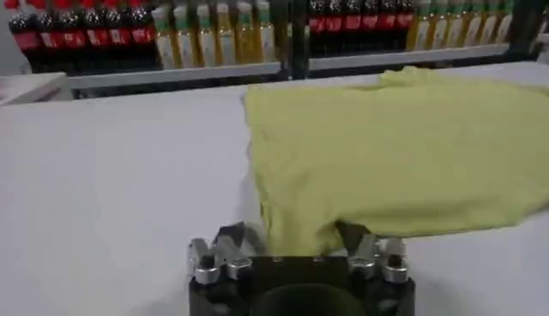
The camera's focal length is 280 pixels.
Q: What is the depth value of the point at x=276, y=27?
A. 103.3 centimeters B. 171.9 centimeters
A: A.
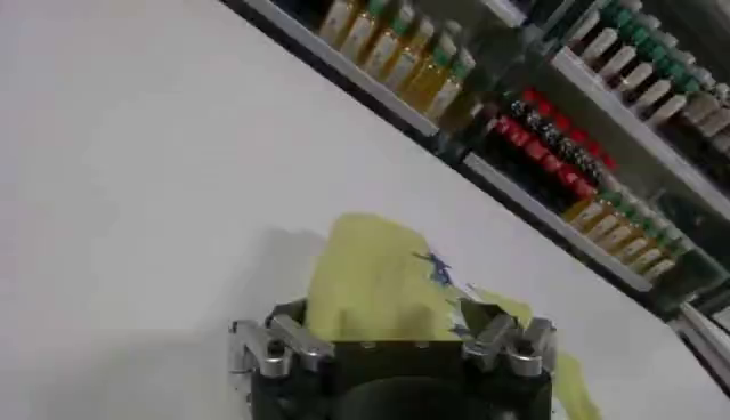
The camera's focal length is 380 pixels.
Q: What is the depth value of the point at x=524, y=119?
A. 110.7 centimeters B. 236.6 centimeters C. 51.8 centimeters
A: A.
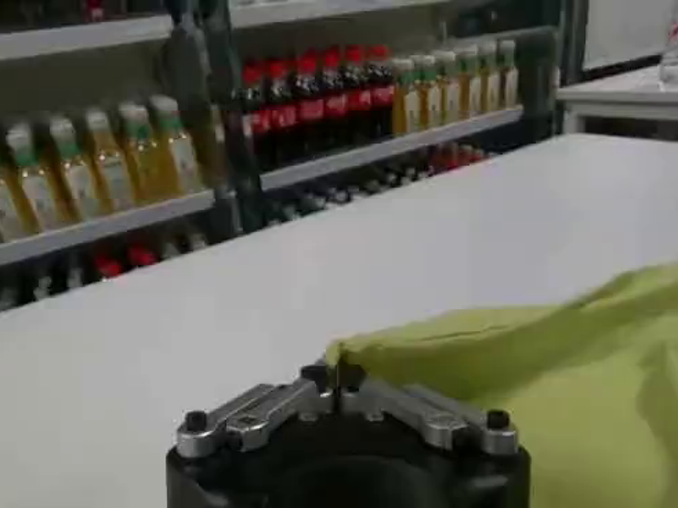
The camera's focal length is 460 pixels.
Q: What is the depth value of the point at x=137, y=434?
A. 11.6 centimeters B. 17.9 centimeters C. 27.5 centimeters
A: C.
